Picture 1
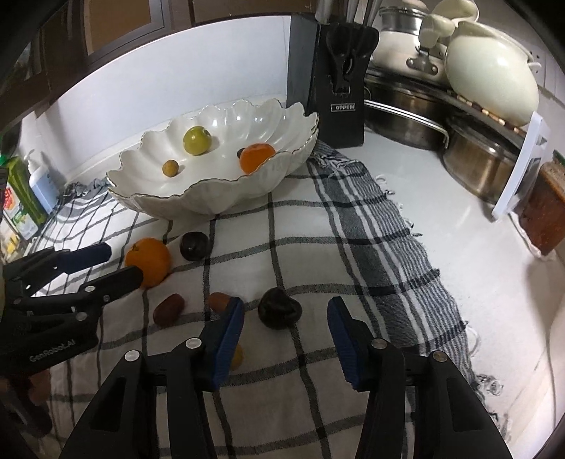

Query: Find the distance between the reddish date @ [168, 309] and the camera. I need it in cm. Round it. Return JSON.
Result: {"result_cm": 15}
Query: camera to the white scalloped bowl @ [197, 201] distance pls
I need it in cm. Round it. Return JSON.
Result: {"result_cm": 17}
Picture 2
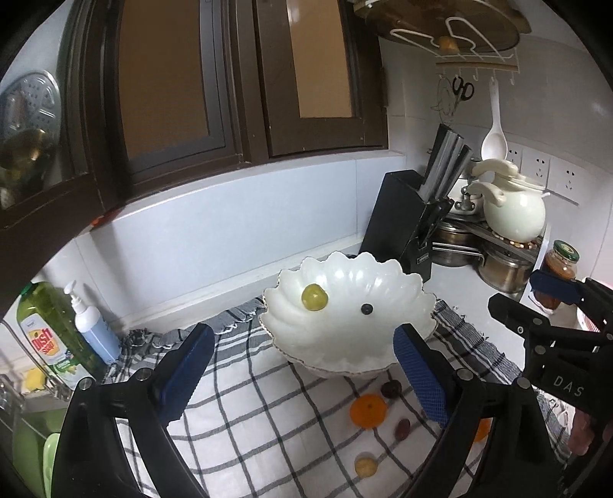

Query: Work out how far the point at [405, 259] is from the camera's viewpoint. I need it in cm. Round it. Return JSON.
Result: {"result_cm": 43}
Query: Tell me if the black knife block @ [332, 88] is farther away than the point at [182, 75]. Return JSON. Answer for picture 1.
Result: {"result": false}
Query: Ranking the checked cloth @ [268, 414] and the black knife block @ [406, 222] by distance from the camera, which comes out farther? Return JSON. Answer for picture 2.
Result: {"result": "black knife block"}
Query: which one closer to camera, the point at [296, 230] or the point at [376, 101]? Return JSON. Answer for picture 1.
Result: {"result": "point at [296, 230]"}
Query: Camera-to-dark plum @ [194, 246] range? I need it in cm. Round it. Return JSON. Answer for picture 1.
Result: {"result_cm": 18}
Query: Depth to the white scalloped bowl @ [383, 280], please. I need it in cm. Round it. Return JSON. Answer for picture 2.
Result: {"result_cm": 44}
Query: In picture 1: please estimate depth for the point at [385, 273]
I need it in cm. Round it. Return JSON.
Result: {"result_cm": 17}
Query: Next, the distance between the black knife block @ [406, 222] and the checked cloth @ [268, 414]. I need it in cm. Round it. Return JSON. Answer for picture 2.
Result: {"result_cm": 39}
